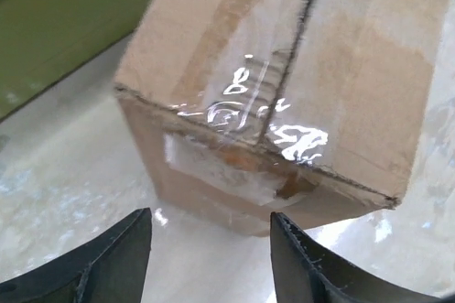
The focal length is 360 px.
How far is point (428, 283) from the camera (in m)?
0.337
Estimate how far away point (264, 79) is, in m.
0.118
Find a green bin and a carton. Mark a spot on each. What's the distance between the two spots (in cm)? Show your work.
Green bin: pixel (27, 12), depth: about 21.2 cm
Carton: pixel (273, 78), depth: about 11.8 cm
Difference across the image: about 15.0 cm
Depth difference = 21.2 - 11.8 = 9.4 cm
Straight-line distance = sqrt(difference across the image^2 + depth difference^2) = sqrt(15.0^2 + 9.4^2) = 17.7 cm
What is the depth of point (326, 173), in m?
0.111
